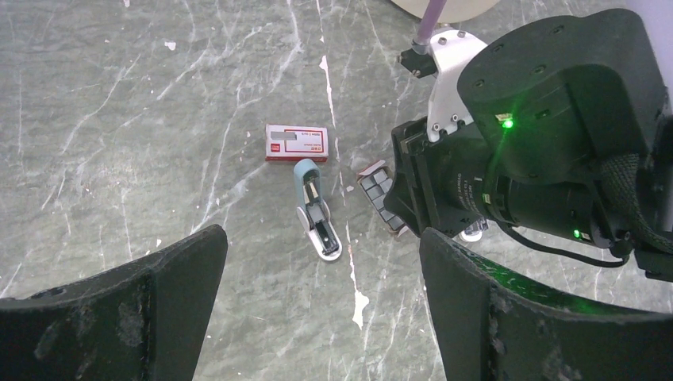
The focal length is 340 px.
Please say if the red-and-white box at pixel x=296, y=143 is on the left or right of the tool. left
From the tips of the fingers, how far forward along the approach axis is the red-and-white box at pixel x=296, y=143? 19.9 cm
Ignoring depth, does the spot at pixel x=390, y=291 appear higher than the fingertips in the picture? no
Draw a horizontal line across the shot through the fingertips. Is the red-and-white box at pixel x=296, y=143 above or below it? above
